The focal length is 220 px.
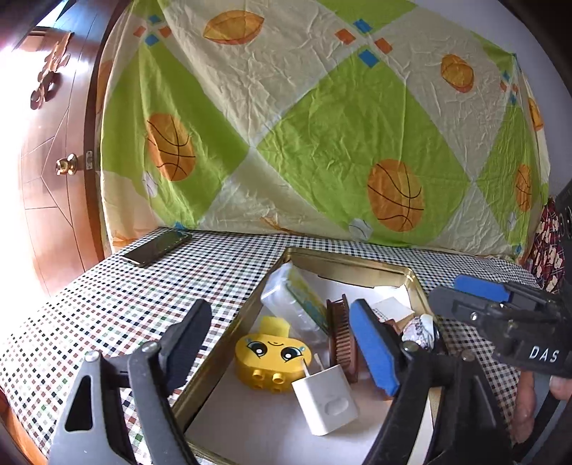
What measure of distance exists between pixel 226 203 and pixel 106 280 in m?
0.297

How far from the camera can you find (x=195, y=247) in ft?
1.389

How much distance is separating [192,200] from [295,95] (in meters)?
0.313

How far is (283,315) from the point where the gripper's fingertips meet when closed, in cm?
6.6

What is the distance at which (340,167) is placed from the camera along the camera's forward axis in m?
0.411

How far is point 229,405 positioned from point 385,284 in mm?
272

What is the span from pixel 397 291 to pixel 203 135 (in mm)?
471

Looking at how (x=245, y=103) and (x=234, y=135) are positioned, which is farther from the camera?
(x=234, y=135)

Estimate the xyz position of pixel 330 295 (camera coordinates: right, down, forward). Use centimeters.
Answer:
(7.0, 7.0, 29.1)

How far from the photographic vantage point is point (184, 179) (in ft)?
1.438

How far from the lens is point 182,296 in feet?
0.906

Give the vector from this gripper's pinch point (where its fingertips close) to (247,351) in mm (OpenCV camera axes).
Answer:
(-25, 50, 27)

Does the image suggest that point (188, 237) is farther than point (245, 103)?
Yes

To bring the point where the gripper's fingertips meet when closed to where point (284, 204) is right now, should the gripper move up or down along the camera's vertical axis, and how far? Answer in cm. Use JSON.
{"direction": "up", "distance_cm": 12.2}

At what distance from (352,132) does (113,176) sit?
58.0 centimetres

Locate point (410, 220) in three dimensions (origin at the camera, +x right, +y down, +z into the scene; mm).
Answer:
(299, -55, 435)

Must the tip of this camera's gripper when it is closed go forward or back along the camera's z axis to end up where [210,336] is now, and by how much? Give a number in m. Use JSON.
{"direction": "forward", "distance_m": 0.085}

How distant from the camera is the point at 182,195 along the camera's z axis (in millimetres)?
444

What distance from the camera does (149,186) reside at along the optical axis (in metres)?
0.455

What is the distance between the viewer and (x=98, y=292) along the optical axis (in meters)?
0.244

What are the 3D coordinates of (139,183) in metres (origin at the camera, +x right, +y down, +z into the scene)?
(-0.356, -0.155, 0.460)

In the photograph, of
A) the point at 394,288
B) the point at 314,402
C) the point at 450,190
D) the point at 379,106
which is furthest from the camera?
the point at 450,190

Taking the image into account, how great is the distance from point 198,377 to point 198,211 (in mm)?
392

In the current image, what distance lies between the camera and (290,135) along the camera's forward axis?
39.3cm

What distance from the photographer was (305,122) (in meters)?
0.380

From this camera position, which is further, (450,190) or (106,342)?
(450,190)

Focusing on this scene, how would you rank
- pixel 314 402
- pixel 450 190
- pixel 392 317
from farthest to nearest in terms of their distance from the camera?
1. pixel 450 190
2. pixel 392 317
3. pixel 314 402
